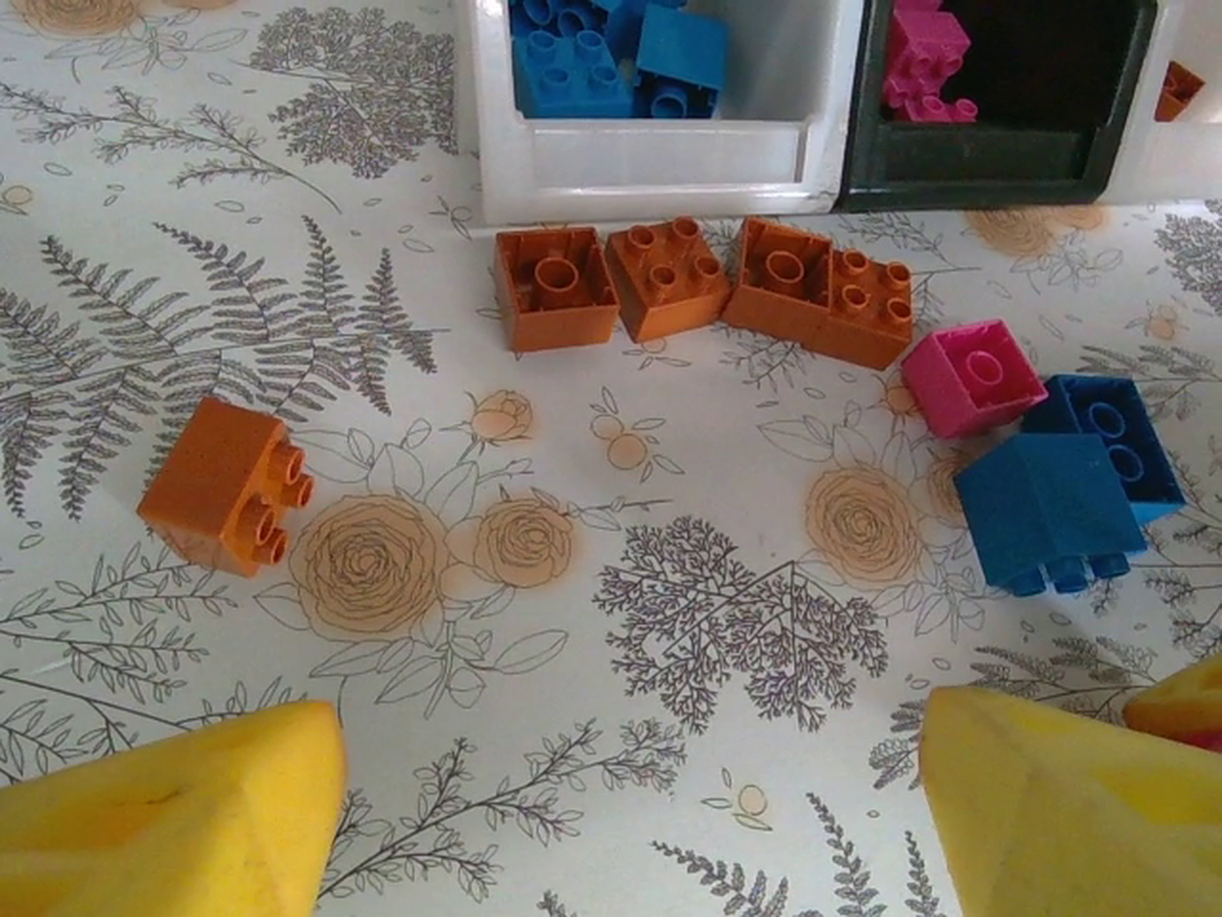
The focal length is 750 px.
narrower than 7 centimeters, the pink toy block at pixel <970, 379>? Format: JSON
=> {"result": true}
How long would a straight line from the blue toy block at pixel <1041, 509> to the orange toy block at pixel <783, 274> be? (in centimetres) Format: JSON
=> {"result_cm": 10.9}
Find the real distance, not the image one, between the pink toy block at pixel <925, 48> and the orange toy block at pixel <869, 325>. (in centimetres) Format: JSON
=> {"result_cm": 14.5}
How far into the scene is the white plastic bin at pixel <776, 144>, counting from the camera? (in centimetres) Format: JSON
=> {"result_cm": 24.1}
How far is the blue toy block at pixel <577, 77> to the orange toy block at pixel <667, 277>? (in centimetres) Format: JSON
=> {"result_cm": 6.9}
